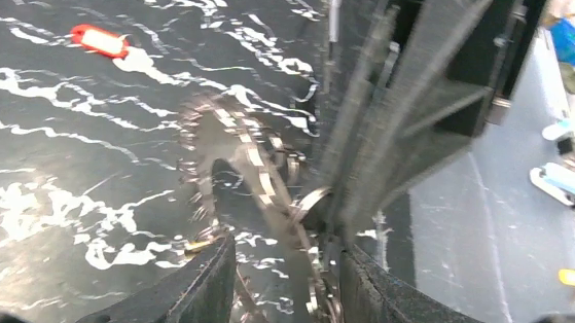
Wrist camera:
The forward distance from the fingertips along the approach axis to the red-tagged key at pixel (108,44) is 27 centimetres.
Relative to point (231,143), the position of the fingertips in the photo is lower.
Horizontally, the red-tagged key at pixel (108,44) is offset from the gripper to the left.
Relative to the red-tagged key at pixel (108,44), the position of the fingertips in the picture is lower.
